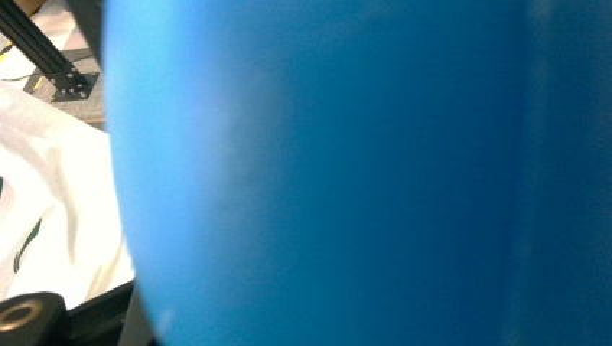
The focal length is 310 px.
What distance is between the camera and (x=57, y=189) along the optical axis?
0.332 metres

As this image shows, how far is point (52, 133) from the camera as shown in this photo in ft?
1.081

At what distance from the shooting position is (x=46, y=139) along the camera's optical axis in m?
0.329

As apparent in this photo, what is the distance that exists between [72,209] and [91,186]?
0.035m

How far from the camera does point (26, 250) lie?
0.305 metres

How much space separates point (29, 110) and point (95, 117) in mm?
1222

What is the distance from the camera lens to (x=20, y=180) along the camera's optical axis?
1.050 feet

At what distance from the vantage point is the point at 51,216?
0.321m

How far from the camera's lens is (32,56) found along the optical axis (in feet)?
4.388

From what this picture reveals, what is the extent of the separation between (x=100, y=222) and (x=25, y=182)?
0.263 feet

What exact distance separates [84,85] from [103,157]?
1.378 metres

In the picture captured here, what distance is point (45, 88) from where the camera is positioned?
140.8cm

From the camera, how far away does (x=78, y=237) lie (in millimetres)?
334

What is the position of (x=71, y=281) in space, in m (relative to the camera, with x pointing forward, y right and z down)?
(0.317, -0.238, 0.111)

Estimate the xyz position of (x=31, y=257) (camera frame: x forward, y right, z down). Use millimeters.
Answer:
(305, -268, 83)

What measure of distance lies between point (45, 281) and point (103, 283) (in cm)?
5.2

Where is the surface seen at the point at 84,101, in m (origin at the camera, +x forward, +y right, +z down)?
(1.392, -0.986, -0.317)
